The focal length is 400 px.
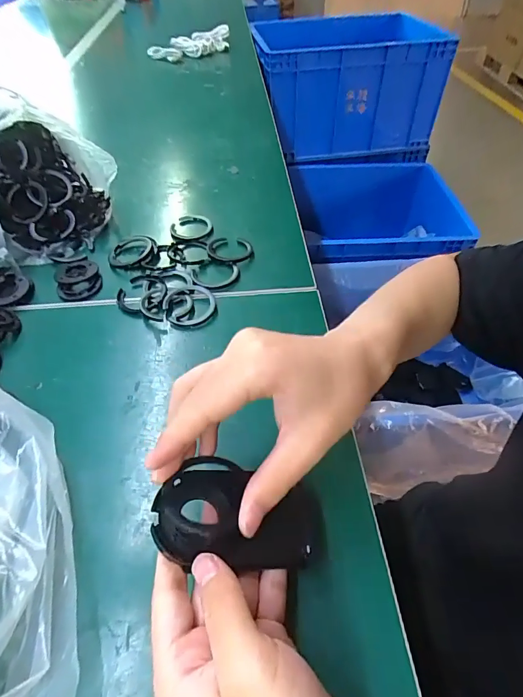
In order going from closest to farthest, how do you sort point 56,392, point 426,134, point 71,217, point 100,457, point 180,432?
point 180,432, point 100,457, point 56,392, point 71,217, point 426,134

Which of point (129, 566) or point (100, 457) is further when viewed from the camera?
point (100, 457)

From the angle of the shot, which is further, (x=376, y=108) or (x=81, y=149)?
(x=376, y=108)

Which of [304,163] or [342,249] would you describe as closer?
[342,249]

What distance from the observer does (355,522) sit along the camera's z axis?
256 mm

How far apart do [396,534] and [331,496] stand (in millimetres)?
290

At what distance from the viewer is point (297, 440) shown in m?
0.210

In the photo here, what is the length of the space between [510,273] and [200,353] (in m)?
0.265

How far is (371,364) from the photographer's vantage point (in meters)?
0.239

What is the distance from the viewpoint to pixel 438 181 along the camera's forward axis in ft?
4.448

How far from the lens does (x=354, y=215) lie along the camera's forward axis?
135.4cm

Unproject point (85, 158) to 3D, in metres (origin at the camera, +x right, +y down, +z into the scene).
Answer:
(-0.208, -0.226, 0.472)

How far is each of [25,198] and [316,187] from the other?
93.0cm

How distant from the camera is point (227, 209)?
513 millimetres

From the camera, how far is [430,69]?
1.150 meters

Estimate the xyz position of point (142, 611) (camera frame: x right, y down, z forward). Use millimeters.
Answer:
(-69, 153, 231)

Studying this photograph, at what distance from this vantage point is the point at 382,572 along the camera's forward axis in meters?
0.241

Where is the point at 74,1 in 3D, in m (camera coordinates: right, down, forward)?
(-0.625, -1.162, 1.334)

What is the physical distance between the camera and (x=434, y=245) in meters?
0.967

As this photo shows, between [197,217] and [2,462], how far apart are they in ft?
1.126

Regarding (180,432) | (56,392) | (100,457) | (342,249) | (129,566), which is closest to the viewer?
(180,432)

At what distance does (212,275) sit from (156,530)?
0.943 feet

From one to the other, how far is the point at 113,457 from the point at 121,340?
0.389 feet
